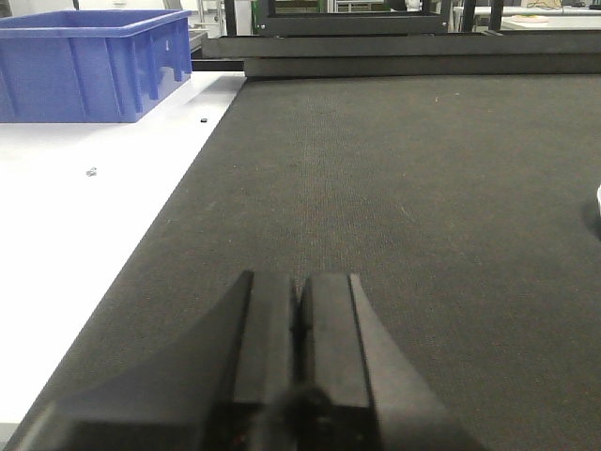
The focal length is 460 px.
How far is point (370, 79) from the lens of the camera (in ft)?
3.316

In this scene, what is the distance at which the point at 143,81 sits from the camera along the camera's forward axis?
0.887 m

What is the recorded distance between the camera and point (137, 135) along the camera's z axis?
2.518 ft

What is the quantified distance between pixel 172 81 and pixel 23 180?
1.644 ft

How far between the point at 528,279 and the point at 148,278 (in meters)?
0.287

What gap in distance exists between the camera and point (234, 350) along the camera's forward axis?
8.2cm

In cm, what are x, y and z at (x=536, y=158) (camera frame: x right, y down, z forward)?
(29.8, -5.6, 56.3)

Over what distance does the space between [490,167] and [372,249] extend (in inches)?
9.42

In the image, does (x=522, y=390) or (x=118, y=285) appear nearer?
(x=522, y=390)

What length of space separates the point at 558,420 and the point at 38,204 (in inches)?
21.57

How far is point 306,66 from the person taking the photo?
3.478 ft

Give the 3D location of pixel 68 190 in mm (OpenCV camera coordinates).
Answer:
(-279, -18, 589)

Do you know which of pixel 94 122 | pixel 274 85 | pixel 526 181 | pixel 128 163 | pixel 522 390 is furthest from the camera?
pixel 274 85

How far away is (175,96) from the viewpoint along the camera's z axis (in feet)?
3.340

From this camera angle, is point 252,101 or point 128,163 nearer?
point 128,163

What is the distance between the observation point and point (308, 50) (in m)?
1.051

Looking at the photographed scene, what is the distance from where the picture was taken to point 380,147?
2.036ft

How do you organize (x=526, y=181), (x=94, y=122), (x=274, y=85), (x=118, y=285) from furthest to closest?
(x=274, y=85)
(x=94, y=122)
(x=526, y=181)
(x=118, y=285)

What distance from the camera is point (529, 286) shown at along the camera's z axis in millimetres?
336

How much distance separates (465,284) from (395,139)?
342mm

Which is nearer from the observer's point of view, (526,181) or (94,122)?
(526,181)

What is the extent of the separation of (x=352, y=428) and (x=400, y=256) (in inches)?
12.46

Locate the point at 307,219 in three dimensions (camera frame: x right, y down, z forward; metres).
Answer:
(0.017, 0.014, 0.441)
